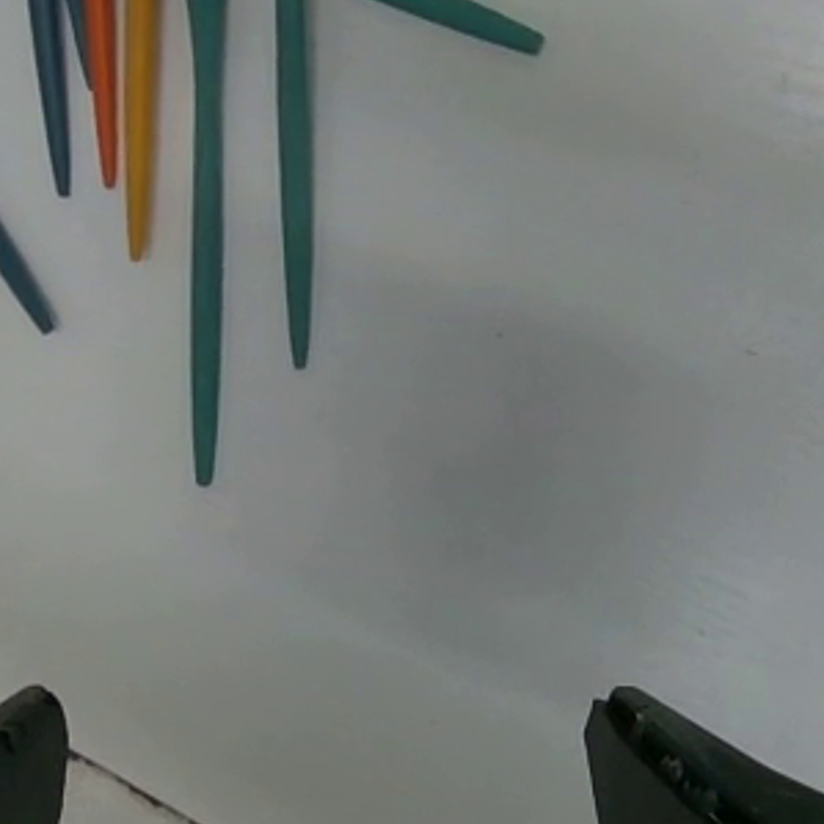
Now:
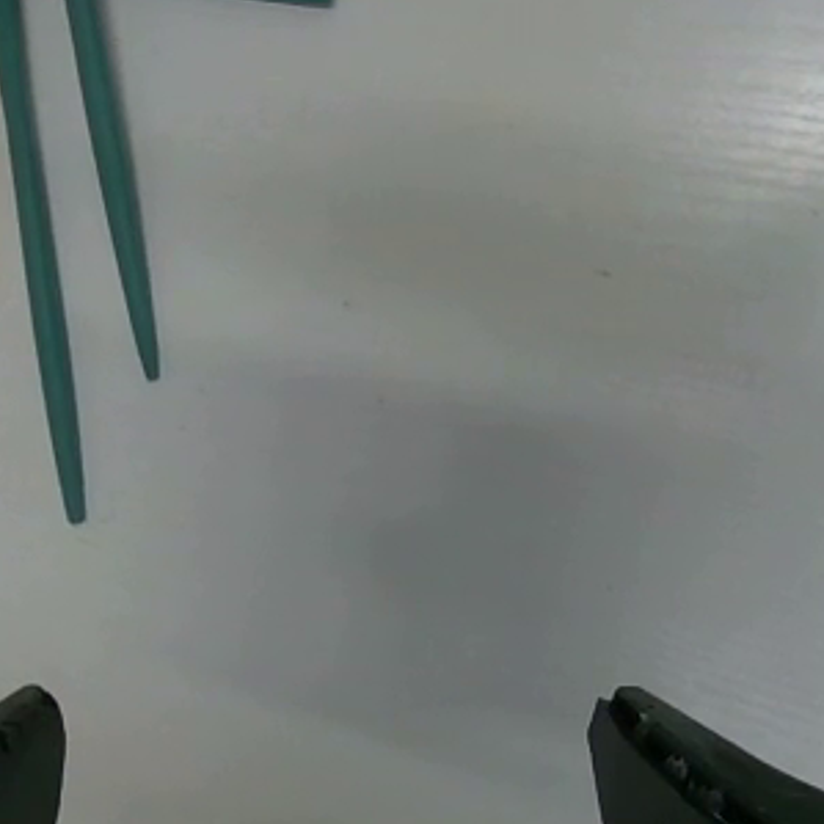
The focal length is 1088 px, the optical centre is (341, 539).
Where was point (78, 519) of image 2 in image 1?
[206, 482]
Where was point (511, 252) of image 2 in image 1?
[667, 318]
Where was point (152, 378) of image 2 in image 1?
[299, 367]
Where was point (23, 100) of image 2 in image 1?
[214, 86]
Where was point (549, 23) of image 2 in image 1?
[746, 114]
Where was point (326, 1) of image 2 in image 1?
[532, 49]
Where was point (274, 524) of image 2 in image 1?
[394, 521]
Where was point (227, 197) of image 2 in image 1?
[402, 214]
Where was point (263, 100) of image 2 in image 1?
[453, 131]
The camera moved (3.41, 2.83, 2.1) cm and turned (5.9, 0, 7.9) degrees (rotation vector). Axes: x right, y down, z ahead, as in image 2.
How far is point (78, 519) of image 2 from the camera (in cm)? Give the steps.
Match in image 1: (206, 482)
Lens distortion: small
Without the rotation = (206, 482) rotated by (-5.9, 0, -7.9) degrees = (207, 613)
Disparity in x = 207 - 78 = 129 px
Pixels from centre = 207 - 341 = -134 px
Depth = (focal length * move right - pixels from centre * move ahead) / disparity = (1088 * 3.41 - (-134) * 2.1) / 129 = (3710.08 - (-281.4)) / 129 = 3991.48 / 129 = 30.9 cm
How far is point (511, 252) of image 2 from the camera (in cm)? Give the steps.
Match in image 1: (667, 318)
Lens distortion: small
Without the rotation = (667, 318) rotated by (-5.9, 0, -7.9) degrees = (636, 391)
Disparity in y = 391 - 252 = 139 px
Pixels from centre = 391 - 539 = -148 px
Depth = (focal length * move down - pixels from centre * move ahead) / disparity = (1088 * 2.83 - (-148) * 2.1) / 139 = (3079.04 - (-310.8)) / 139 = 3389.84 / 139 = 24.4 cm
